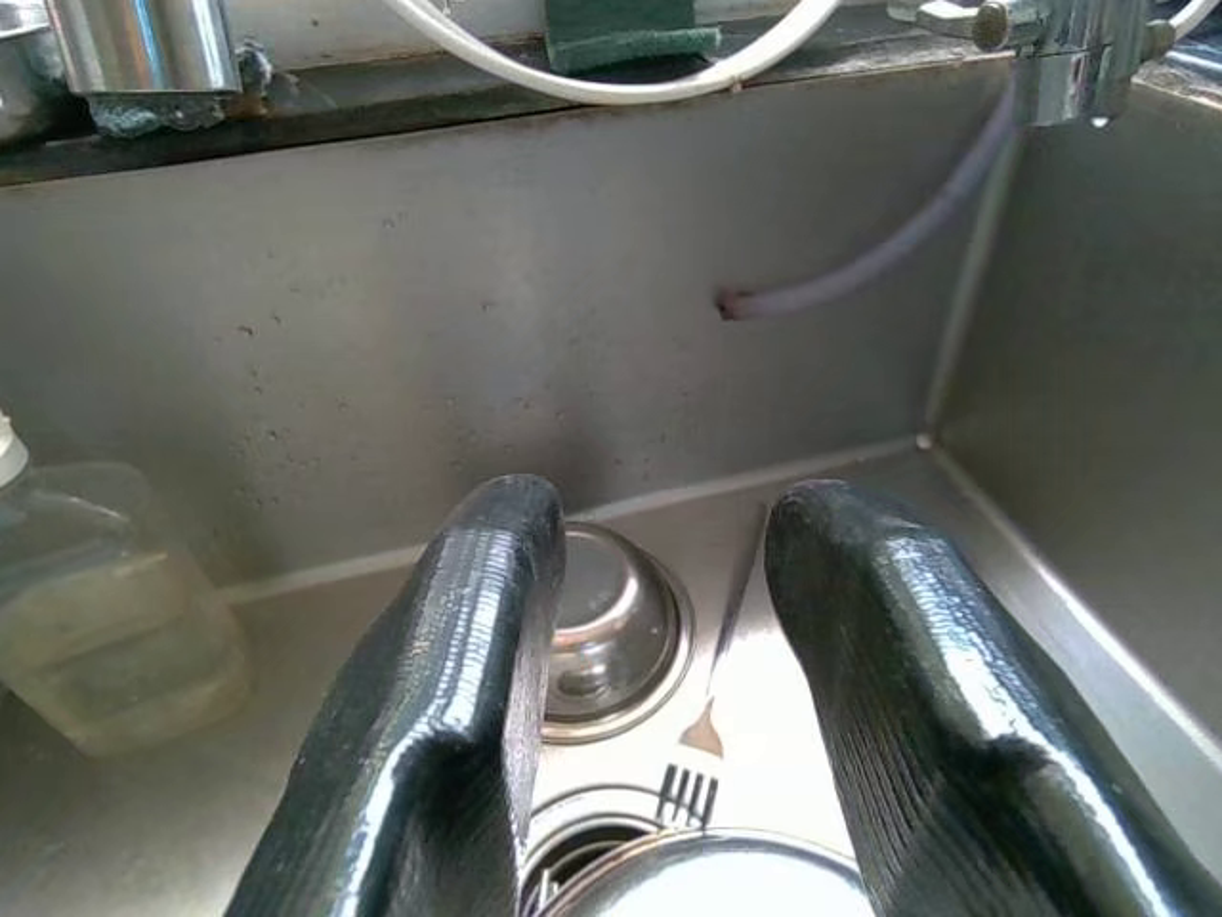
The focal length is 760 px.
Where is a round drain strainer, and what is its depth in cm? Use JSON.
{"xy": [621, 644], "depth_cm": 35.1}
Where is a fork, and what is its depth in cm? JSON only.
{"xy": [694, 772], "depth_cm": 33.2}
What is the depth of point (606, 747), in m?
0.34
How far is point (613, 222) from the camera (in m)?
0.34
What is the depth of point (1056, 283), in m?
0.35
